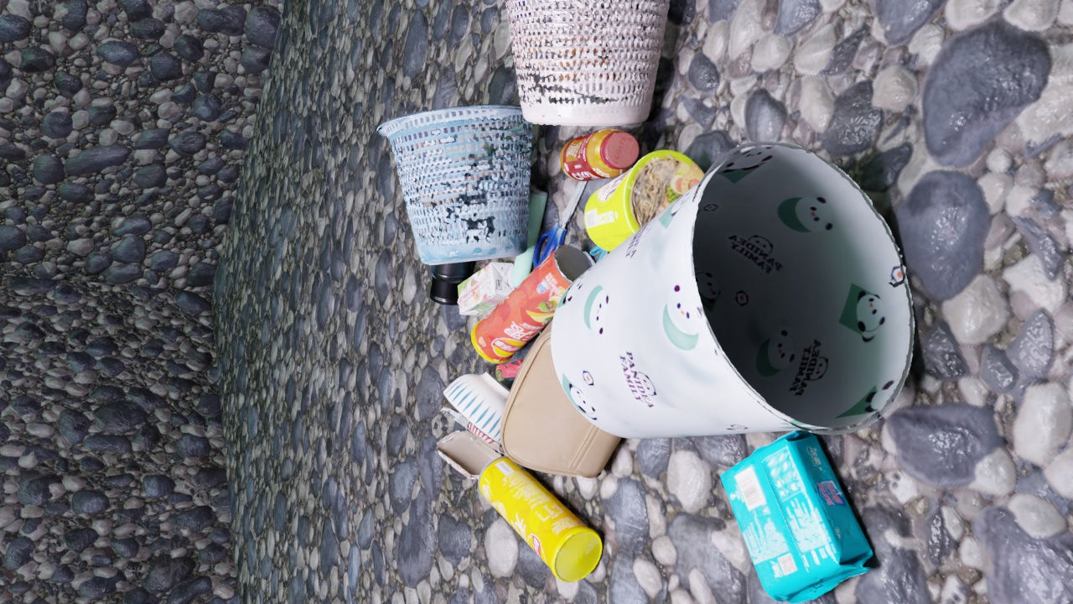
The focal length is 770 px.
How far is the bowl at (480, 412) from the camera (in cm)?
111.8
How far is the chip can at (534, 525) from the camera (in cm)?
101.0
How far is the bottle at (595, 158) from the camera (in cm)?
92.0
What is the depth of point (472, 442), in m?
1.148
